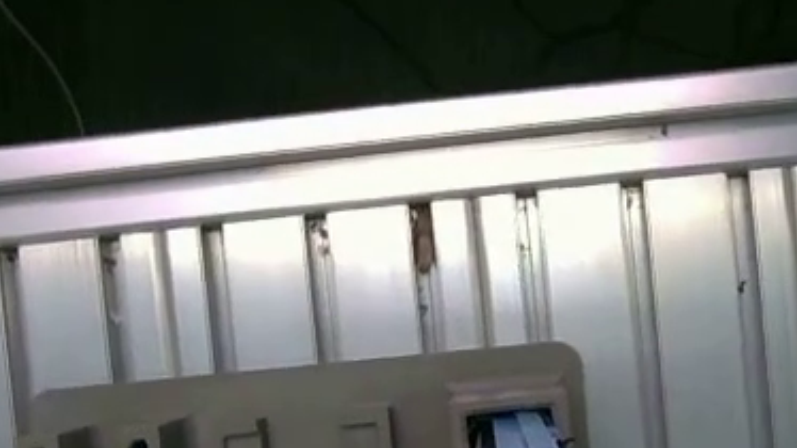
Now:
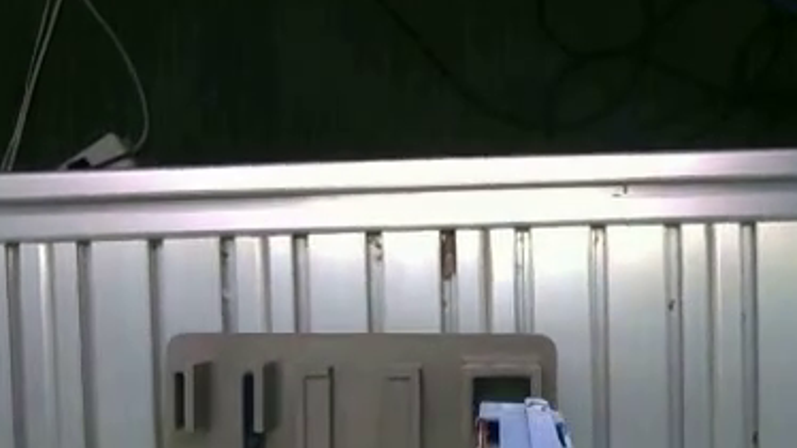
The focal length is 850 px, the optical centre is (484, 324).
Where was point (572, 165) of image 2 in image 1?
[588, 99]
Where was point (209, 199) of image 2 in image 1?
[83, 186]
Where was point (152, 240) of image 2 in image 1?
[3, 248]
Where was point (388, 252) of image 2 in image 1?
[338, 242]
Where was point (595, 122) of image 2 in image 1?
hidden
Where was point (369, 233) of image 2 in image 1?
[309, 216]
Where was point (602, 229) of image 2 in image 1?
[637, 186]
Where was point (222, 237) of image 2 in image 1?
[102, 238]
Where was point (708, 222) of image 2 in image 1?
[786, 165]
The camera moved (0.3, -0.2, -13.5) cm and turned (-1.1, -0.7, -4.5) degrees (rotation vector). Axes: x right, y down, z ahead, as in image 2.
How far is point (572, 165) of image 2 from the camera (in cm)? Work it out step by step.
Same point in image 1: (588, 99)
Lens distortion: small
Without the rotation = (588, 99) rotated by (1.1, 0.7, 4.5) degrees = (617, 90)
Disparity in y = 90 - 165 = -75 px
Pixels from centre = 90 - 324 = -234 px
Depth = (focal length * move down - pixels from centre * move ahead) / disparity = (850 * (-0.2) - (-234) * (-13.5)) / (-75) = (-170 - 3159) / (-75) = -3329 / (-75) = 44.4 cm
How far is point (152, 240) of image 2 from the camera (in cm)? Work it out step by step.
Same point in image 1: (3, 248)
Lens distortion: small
Without the rotation = (3, 248) rotated by (1.1, 0.7, 4.5) degrees = (24, 195)
Disparity in x = 24 - 152 = -128 px
Pixels from centre = 24 - 484 = -460 px
Depth = (focal length * move right - pixels from centre * move ahead) / disparity = (850 * 0.3 - (-460) * (-13.5)) / (-128) = (255 - 6210) / (-128) = -5955 / (-128) = 46.5 cm
